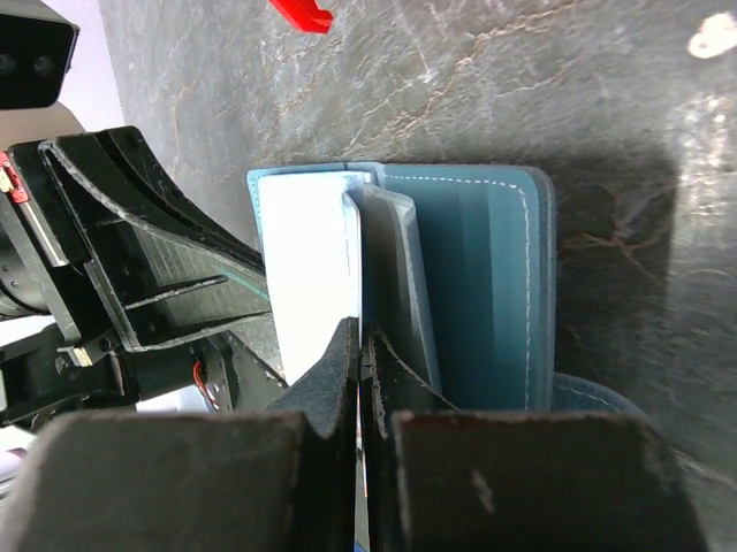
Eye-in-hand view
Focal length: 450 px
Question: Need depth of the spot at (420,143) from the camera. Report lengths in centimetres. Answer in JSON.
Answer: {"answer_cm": 13.0}

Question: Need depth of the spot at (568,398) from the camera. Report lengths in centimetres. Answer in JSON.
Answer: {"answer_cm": 10.5}

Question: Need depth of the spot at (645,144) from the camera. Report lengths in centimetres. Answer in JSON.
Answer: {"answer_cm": 8.1}

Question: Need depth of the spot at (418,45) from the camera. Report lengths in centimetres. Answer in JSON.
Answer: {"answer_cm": 12.1}

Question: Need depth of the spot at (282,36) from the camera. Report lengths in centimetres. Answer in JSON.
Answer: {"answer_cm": 18.2}

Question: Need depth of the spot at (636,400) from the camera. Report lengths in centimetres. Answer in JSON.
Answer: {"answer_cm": 9.4}

